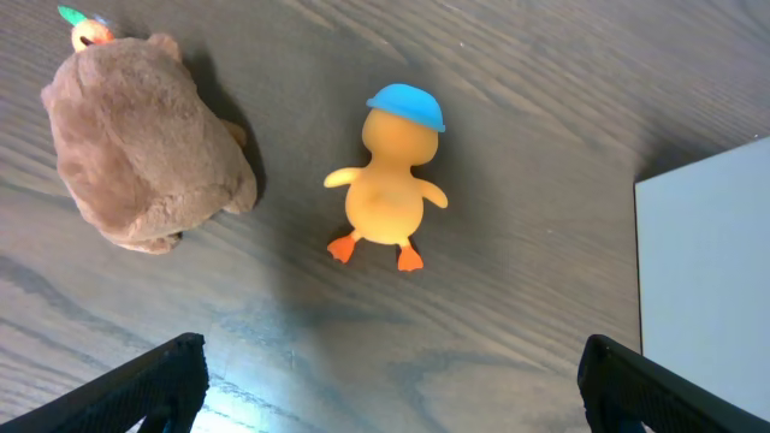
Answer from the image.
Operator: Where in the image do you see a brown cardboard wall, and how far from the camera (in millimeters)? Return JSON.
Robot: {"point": null, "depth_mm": null}
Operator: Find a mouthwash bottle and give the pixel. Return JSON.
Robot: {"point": null}
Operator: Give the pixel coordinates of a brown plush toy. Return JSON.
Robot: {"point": [138, 138]}
